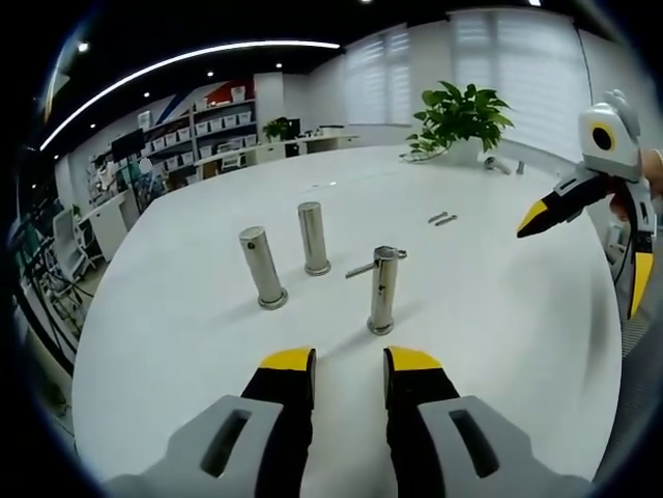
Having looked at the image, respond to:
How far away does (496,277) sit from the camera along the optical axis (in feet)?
0.61

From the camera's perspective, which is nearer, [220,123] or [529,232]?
[529,232]

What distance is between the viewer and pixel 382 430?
0.289ft

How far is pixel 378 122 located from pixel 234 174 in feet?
10.59

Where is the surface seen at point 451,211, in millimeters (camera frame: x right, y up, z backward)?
(172, 70, -329)

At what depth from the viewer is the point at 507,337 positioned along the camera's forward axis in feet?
0.41

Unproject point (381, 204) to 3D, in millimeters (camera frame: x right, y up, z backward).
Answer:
(58, 80, -354)

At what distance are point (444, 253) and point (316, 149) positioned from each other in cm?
383.4

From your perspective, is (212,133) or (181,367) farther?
(212,133)

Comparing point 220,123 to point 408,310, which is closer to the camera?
point 408,310

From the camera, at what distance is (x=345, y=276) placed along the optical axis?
0.19 meters

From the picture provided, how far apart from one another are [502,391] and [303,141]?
11.153 feet

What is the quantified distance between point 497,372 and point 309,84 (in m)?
6.04

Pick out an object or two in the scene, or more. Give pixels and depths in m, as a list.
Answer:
- potted plant [458, 113]: 0.623 m

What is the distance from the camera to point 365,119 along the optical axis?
3376 millimetres

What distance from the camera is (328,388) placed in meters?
0.11

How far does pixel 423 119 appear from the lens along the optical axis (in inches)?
28.37

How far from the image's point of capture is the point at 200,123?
10.773ft
